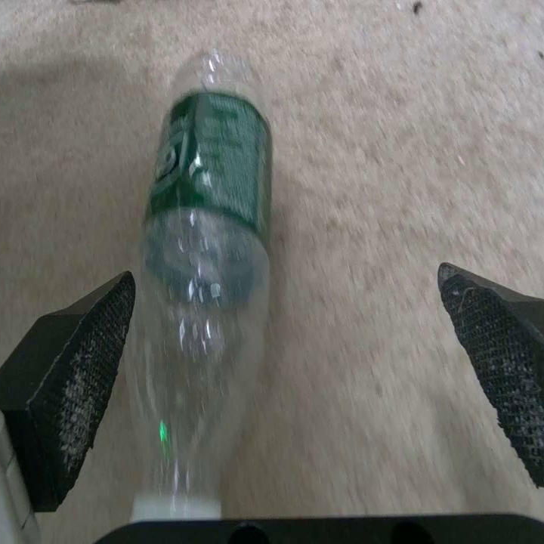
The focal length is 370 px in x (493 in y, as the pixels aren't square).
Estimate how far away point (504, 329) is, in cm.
9.0
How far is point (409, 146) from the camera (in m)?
0.245
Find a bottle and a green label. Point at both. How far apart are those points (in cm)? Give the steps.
Bottle: at (200, 312), depth ≈ 14.6 cm
Green label: at (215, 149), depth ≈ 15.7 cm
Offset across the image ≈ 5.1 cm
Depth offset = 15.7 − 14.6 = 1.1 cm
Total distance = √(offset across the image² + depth offset²) = √(5.1² + 1.1²) = 5.2 cm
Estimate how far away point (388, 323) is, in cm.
19.0
